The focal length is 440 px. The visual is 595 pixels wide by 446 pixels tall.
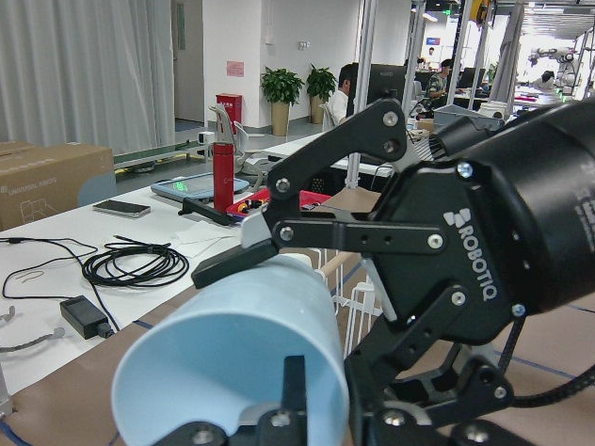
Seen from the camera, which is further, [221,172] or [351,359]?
[221,172]

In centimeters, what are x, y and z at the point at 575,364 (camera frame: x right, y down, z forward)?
(43.7, 22.3, 68.0)

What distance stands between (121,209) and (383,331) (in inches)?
51.48

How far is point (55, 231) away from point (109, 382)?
0.760 m

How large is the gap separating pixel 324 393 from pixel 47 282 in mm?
959

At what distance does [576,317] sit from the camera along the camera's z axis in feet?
2.658

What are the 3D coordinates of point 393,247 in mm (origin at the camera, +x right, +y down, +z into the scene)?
(37, 10, 169)

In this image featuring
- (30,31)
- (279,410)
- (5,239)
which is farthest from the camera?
(30,31)

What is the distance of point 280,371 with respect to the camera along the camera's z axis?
8.33 inches

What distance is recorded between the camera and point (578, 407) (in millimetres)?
594

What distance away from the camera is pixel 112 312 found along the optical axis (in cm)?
86.2

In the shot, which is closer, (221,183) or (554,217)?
(554,217)

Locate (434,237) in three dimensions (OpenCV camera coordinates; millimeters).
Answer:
(53, 6, 168)

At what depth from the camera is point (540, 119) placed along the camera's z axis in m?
0.171

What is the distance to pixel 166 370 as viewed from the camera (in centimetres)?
17.7

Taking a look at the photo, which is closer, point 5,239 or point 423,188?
point 423,188

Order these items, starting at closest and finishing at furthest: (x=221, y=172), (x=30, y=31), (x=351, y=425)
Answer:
(x=351, y=425)
(x=221, y=172)
(x=30, y=31)

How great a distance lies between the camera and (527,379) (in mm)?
641

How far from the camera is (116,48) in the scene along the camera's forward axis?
156.28 inches

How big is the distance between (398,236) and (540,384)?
61.0 centimetres

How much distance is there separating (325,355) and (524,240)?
0.269 feet

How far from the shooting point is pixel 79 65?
370.1 centimetres

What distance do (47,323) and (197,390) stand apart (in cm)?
77.0
